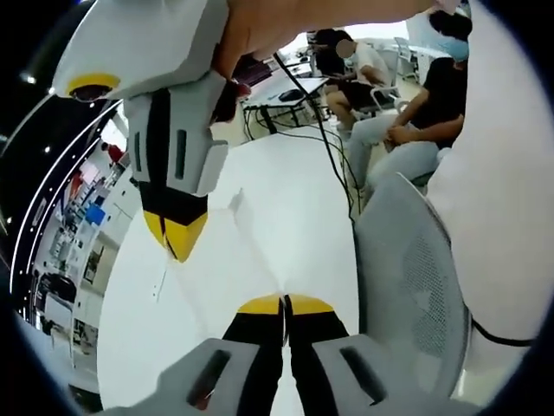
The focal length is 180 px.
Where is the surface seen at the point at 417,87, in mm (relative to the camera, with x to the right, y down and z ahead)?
(2387, -2110, 2024)

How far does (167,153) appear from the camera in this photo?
91 mm

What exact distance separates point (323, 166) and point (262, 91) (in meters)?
0.51

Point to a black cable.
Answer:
(327, 147)

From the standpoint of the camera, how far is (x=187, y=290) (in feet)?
1.39

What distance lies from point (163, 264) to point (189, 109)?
63.6cm

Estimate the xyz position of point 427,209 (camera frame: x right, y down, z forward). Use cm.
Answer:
(19.3, 0.2, 18.8)

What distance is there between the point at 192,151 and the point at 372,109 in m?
1.74

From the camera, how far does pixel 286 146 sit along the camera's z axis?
26.31 inches

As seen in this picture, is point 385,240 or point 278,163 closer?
point 385,240

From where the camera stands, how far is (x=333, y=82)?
1556 millimetres

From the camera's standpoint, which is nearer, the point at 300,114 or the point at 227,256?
the point at 227,256

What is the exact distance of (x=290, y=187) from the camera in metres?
0.52

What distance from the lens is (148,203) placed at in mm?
101

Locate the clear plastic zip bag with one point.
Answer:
(251, 238)

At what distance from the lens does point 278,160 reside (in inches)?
24.62

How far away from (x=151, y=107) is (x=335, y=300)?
365 millimetres

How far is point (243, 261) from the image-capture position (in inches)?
16.73

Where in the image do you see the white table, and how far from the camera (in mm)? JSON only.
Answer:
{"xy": [294, 182], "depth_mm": 527}

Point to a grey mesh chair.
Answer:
[414, 286]

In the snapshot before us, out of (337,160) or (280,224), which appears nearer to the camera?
(280,224)
